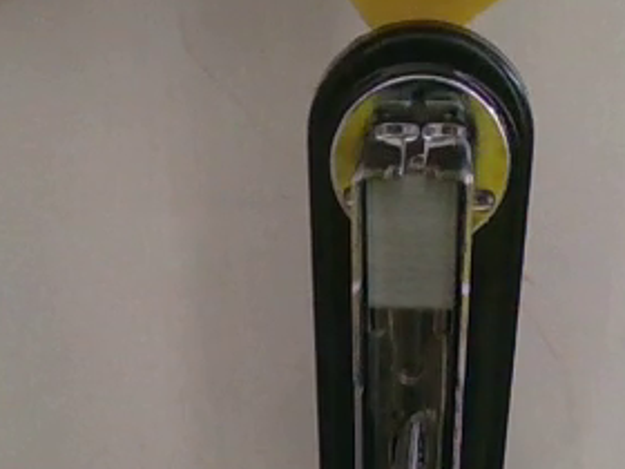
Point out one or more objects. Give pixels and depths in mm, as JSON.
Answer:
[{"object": "stapler", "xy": [416, 302], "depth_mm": 94}]

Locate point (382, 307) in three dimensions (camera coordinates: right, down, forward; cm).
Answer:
(0.8, 0.8, 9.4)

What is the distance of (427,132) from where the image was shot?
10.0 centimetres

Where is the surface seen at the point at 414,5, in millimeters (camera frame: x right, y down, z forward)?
(16, -35, 135)

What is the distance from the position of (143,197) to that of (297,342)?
5.2 cm

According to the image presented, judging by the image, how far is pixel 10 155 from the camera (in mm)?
227

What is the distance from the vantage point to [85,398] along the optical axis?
0.720 feet

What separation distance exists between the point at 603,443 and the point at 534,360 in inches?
1.02

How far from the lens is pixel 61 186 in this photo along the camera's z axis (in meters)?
0.23

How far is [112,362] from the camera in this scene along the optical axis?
21.9 cm

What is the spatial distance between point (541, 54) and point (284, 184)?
7.1cm

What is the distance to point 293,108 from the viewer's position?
0.22 meters

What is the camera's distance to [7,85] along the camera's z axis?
228mm

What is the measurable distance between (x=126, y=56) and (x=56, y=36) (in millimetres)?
19

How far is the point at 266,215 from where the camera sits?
0.22 meters
